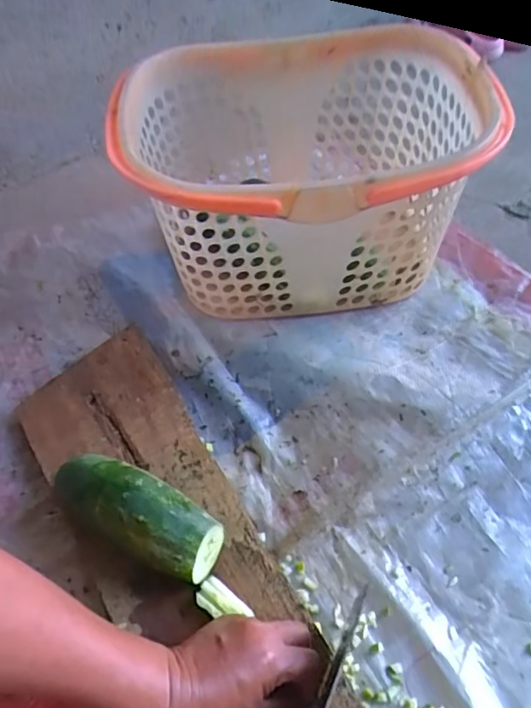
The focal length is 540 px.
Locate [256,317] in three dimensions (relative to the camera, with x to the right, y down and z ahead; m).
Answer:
(-0.012, -0.047, 0.696)

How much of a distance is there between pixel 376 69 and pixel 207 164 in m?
0.270

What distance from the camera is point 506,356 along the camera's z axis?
1.986 ft

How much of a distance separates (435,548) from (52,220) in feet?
2.226

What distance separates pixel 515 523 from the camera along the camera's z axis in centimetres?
52.4

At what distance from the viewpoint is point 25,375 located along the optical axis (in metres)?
0.652

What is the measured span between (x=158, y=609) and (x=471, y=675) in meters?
0.271

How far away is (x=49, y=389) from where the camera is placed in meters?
0.616

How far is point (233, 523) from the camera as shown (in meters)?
0.513

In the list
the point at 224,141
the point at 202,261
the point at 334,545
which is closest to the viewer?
the point at 334,545

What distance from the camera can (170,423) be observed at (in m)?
0.585

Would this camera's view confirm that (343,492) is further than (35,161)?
No

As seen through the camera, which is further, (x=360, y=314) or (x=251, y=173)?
(x=251, y=173)

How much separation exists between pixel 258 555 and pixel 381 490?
0.137 m

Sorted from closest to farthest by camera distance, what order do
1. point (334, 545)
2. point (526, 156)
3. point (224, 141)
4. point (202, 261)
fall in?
point (334, 545), point (202, 261), point (224, 141), point (526, 156)

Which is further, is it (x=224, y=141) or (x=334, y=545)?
(x=224, y=141)

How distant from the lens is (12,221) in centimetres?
86.8

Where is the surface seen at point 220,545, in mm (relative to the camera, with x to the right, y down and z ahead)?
(-41, 175, 493)

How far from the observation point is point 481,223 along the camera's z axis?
79.7 centimetres

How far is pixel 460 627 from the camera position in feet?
1.555

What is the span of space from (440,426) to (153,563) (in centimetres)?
30.5

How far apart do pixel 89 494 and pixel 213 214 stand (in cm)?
28.8

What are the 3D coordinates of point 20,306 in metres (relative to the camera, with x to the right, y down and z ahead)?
(-0.332, -0.064, 0.732)
